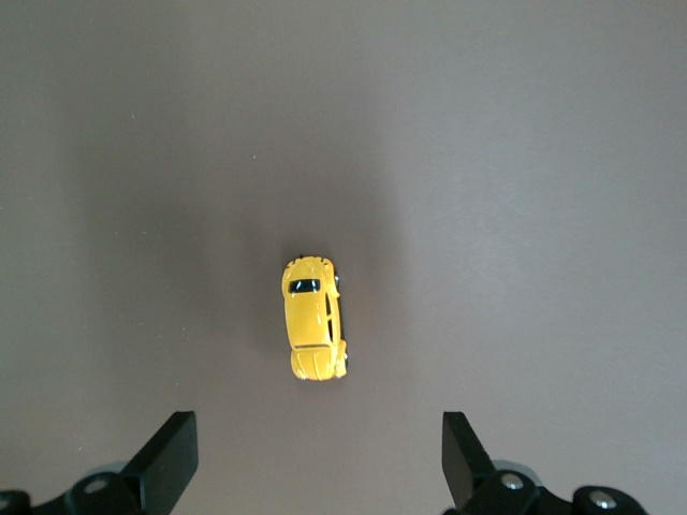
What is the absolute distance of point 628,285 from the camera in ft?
1.072

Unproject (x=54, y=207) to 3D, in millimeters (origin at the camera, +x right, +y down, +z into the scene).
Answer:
(-276, -51, 388)

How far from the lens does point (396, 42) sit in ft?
1.074

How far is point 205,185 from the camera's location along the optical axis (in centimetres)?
36.5

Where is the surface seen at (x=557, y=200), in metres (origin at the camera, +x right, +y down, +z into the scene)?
(0.166, -0.049, 0.326)

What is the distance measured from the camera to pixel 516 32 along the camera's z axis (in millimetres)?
314

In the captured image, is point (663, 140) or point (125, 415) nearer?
point (663, 140)

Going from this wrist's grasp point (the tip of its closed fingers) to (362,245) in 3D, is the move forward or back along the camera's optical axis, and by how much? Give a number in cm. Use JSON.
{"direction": "forward", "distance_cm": 18.9}

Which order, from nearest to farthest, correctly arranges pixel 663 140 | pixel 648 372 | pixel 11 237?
pixel 663 140, pixel 648 372, pixel 11 237

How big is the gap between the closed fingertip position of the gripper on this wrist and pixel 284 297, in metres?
0.180

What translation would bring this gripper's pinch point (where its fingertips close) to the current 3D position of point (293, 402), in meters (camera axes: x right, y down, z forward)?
(-0.039, 0.067, 0.218)

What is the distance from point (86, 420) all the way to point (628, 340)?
50.5 cm

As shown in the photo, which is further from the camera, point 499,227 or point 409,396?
point 409,396

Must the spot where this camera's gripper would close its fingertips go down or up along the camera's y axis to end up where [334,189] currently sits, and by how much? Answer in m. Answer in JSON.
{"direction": "up", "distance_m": 0.123}

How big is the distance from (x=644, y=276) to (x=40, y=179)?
1.748 feet

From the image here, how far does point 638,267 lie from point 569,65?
0.165 metres

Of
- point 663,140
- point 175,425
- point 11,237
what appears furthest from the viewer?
point 11,237

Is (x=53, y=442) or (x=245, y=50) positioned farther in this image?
(x=53, y=442)

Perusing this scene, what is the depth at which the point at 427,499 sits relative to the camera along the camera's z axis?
376 mm

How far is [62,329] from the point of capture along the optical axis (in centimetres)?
40.5

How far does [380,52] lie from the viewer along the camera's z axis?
0.330 m

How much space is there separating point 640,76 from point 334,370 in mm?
327

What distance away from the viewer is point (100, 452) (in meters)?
0.418

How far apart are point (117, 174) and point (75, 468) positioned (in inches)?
11.99

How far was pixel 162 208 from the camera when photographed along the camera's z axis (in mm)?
374

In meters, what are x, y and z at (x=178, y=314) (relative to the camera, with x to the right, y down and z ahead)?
(-0.156, 0.049, 0.386)

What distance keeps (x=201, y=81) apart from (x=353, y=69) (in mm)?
131
